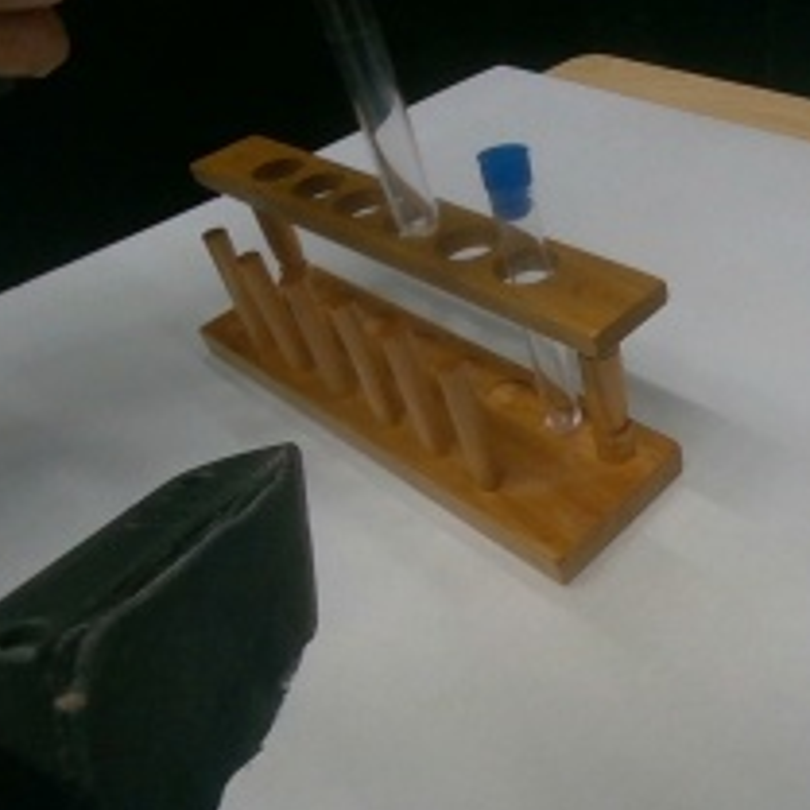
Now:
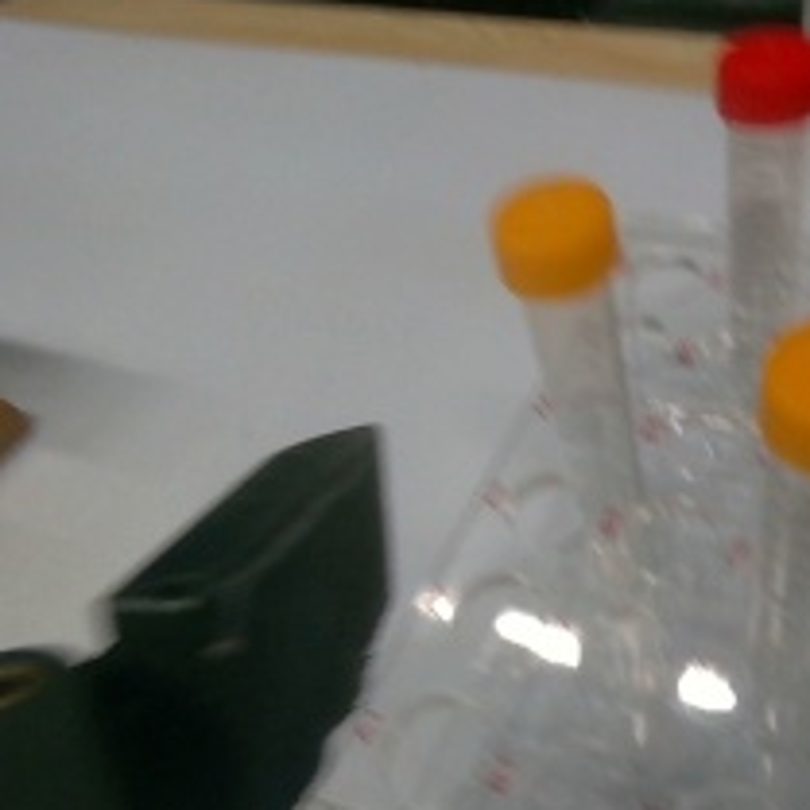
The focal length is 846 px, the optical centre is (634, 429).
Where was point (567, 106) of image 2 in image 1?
out of view
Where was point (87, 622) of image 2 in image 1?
[768, 673]
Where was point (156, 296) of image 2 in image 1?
[770, 368]
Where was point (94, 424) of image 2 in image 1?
[737, 479]
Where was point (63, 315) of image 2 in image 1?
[687, 367]
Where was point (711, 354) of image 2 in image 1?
out of view
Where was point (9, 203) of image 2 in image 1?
[618, 252]
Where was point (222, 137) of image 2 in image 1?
[801, 225]
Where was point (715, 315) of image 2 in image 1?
out of view
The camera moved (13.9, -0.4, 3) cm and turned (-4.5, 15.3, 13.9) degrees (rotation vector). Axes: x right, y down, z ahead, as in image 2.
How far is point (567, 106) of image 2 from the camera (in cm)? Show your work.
Match in image 1: out of view, so can't triangulate
Estimated depth ≈ 40.2 cm
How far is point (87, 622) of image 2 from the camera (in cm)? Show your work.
Match in image 1: (768, 673)
Lens distortion: small
Without the rotation = (768, 673) rotated by (4.5, -15.3, -13.9) degrees = (587, 589)
Disparity in x = 587 − 87 = 500 px
Pixels from centre = 587 − 634 = -47 px
Depth = (focal length × move right − pixels from centre × move ahead) ÷ disparity = (846 × 13.9 − (-47) × 3) ÷ 500 = (11759.4 − (-141)) ÷ 500 = 11900.4 ÷ 500 = 23.8 cm
